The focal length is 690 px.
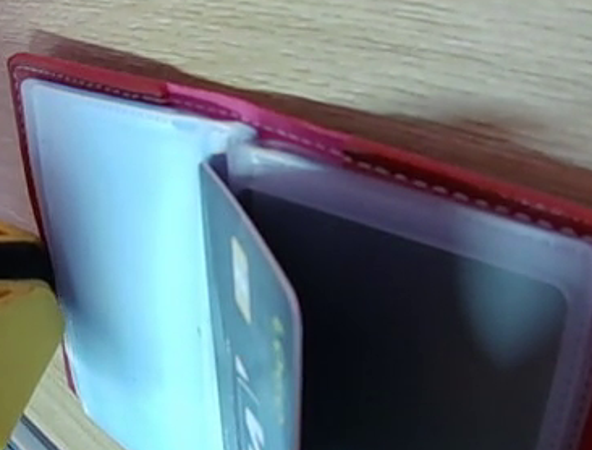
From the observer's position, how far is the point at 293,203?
0.10 m

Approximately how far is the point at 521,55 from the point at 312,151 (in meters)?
0.04

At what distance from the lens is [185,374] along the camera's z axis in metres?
0.14

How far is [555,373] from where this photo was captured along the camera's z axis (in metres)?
0.08

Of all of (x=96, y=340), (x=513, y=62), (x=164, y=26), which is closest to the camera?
(x=513, y=62)

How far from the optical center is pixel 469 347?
88 mm

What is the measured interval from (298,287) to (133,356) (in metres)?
0.06

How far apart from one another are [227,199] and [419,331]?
0.04 m

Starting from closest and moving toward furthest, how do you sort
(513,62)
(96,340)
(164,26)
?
(513,62) → (164,26) → (96,340)

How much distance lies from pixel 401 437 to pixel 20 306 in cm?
9.2

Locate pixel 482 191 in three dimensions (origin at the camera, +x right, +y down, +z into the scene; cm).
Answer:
(2.4, -0.4, 8.4)

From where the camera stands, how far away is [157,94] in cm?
12.4

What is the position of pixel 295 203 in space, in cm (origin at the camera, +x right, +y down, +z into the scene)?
(0.0, -0.3, 10.1)

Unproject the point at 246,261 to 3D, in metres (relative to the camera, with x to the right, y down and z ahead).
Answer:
(-0.007, 0.005, 0.098)

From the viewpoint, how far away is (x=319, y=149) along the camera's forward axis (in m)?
0.10

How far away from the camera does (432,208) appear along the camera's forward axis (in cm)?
8.6

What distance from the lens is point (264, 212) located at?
0.11 meters

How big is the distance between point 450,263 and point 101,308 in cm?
9.7

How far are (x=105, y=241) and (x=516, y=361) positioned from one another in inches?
3.62

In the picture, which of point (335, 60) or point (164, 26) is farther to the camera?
point (164, 26)

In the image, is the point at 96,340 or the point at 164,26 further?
the point at 96,340

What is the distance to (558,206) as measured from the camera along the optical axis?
3.08 inches

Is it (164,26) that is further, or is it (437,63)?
(164,26)
